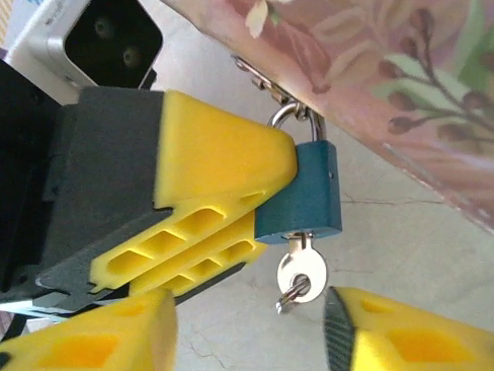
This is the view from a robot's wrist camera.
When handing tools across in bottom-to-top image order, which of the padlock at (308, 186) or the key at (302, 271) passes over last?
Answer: the padlock
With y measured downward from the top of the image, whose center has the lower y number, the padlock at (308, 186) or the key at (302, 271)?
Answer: the padlock
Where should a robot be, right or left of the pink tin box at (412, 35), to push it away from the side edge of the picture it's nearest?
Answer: right
